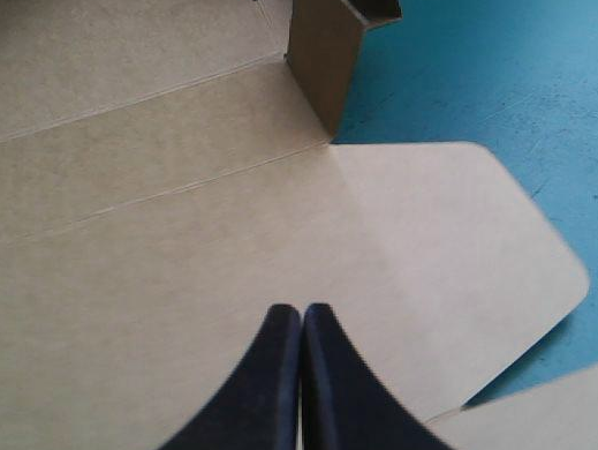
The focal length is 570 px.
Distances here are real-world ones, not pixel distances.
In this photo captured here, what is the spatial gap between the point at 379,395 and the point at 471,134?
0.381 m

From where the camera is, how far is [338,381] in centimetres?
8.8

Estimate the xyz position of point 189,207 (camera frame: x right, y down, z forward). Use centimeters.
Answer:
(-6.6, -1.1, 34.2)

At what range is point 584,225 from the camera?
36.7 cm

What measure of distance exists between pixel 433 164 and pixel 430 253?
88mm

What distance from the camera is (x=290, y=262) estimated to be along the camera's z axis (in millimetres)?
319

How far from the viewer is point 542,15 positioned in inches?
22.64

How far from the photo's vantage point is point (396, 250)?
32.7 cm

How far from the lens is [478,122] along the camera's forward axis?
17.55 inches

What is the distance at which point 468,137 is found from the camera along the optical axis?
17.01 inches

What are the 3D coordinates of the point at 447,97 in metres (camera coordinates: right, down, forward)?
(0.124, -0.106, 0.473)

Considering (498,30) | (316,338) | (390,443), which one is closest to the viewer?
(390,443)

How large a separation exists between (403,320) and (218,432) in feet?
0.781

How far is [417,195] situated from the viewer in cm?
36.1

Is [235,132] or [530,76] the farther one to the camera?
[530,76]

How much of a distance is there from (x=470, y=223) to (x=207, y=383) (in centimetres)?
18.0

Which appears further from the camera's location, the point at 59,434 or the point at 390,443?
the point at 59,434

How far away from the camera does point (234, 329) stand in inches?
11.67

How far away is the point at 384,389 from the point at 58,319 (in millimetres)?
254

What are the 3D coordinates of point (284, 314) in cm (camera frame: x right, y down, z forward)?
(-0.3, 1.7, 11.3)

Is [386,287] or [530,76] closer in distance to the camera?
[386,287]

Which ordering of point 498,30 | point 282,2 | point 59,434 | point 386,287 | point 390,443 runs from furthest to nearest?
point 498,30 → point 282,2 → point 386,287 → point 59,434 → point 390,443

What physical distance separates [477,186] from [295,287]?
0.152 m
